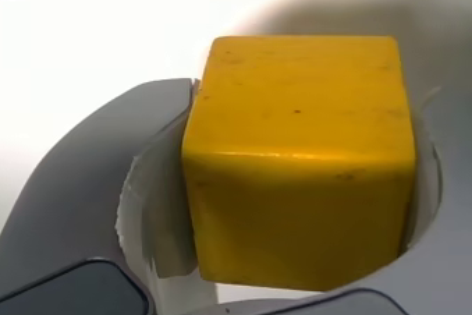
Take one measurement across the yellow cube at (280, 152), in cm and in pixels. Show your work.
True size ~ 5.3 cm
Edge pixels: (280, 36), (280, 287)
Size in pixels = 287 - 36 = 251 px
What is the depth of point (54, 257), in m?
0.08
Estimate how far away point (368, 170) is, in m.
0.09
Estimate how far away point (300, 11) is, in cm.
16.7
